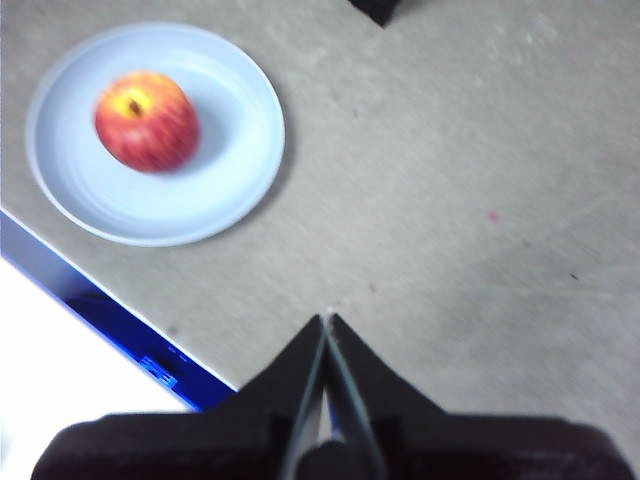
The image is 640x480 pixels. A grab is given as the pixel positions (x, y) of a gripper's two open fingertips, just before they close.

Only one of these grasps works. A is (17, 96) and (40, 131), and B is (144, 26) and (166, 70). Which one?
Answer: B

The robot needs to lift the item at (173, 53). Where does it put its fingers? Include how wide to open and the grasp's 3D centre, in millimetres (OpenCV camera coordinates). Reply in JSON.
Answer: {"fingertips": [[106, 27], [137, 85]], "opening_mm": 64, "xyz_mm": [-181, -160, 398]}

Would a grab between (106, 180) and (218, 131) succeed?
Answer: No

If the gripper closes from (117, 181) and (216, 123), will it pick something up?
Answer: No

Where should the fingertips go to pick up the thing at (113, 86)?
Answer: [[92, 152], [206, 107]]

